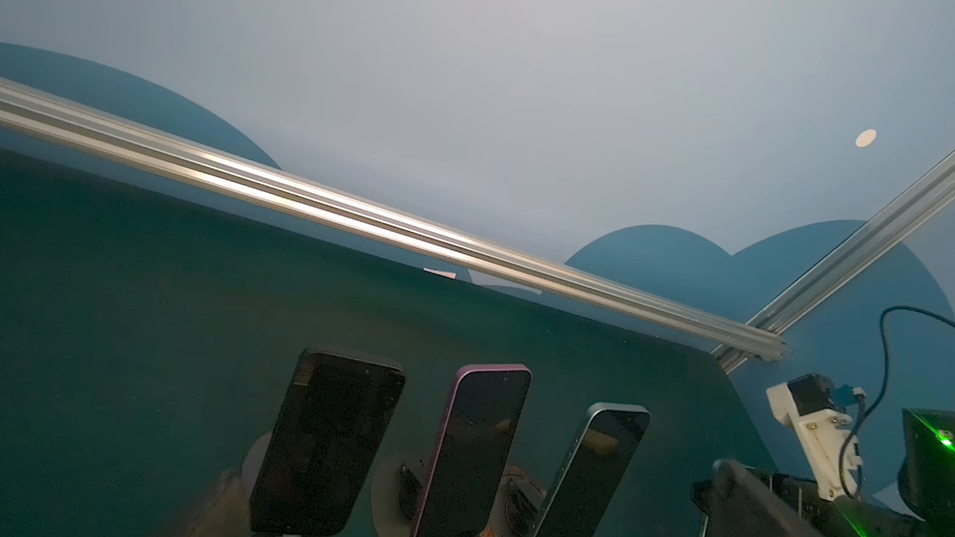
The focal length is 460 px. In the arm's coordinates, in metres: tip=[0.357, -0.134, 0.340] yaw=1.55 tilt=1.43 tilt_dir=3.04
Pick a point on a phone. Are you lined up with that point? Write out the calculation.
Phone: at (490, 390)
Where the gripper would land if it went straight down: below the picture
Offset right in the picture ≈ 0.103 m
Offset up in the picture ≈ 0.160 m
Picture right, in the arm's axes = (cos(yaw), sin(yaw)) = (cos(1.55), sin(1.55)) = (0.021, 1.000)
Picture up, in the arm's axes = (-sin(yaw), cos(yaw)) = (-1.000, 0.021)
Move = offset right × picture right + offset up × picture up = 0.103 × (0.021, 1.000) + 0.160 × (-1.000, 0.021) = (-0.158, 0.106) m
Target = tip + move = (0.357, -0.134) + (-0.158, 0.106) = (0.199, -0.028) m
Distance to move = √((-0.158)² + 0.106²) = 0.190 m
Lined up (within 0.02 m)? 0.190 ≥ 0.02, so no
